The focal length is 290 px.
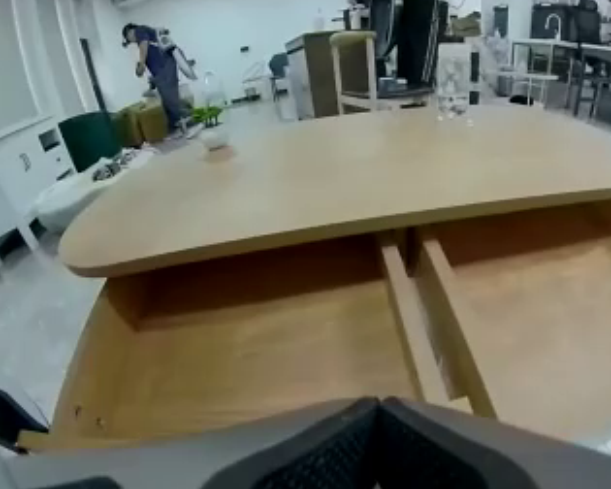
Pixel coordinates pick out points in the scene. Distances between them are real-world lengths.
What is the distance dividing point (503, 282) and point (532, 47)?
4230mm

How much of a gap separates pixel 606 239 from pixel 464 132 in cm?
29.7

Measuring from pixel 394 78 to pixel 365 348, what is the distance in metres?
1.385

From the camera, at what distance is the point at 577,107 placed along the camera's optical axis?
2.113 m

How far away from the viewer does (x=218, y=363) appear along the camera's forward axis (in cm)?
30.5

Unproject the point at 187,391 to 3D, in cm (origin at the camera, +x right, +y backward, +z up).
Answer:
(-13.0, -29.1, -15.0)

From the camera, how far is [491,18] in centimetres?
320.5

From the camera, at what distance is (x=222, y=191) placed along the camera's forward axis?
0.385 m

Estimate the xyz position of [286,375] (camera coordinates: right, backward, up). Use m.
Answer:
(-0.023, -0.276, -0.127)

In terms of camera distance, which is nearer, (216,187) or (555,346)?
(555,346)

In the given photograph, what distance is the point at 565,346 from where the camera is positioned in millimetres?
212

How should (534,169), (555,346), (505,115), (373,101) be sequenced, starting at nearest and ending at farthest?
(555,346) < (534,169) < (505,115) < (373,101)

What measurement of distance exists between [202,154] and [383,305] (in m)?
0.474

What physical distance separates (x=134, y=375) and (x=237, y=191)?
25.1 cm

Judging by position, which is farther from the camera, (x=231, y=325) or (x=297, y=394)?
(x=231, y=325)

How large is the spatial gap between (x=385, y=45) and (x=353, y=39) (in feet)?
1.969

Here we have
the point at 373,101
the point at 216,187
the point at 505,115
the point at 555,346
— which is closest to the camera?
the point at 555,346

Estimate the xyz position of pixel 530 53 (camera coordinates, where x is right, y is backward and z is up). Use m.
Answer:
(2.803, -2.709, 2.640)

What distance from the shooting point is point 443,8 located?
1.297m

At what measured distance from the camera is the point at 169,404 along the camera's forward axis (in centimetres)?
28.4

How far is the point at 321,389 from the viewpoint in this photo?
25.6cm

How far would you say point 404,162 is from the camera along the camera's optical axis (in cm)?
35.7

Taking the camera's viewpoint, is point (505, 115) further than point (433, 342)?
Yes
